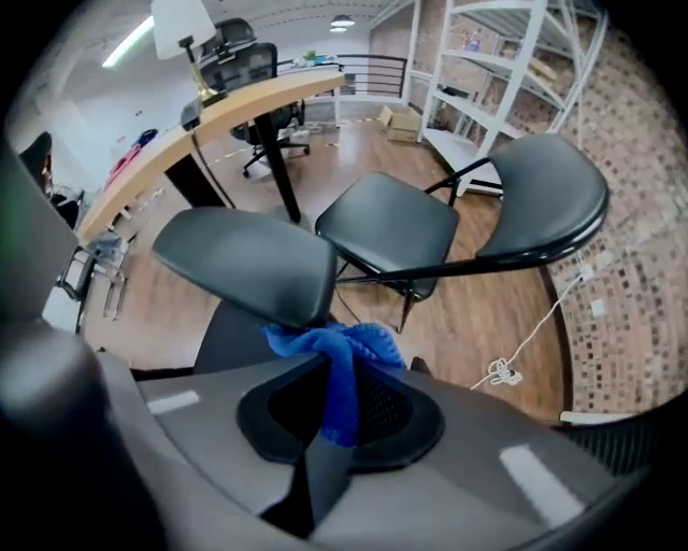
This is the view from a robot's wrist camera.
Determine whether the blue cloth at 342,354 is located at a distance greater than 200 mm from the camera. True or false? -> false
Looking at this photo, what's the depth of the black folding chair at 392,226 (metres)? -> ~0.453 m
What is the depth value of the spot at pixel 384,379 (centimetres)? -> ~7.3 cm
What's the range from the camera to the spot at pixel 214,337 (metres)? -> ~0.283 m
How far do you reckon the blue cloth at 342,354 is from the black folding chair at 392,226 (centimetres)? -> ~42.8 cm
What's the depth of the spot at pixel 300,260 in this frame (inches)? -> ~4.7 in
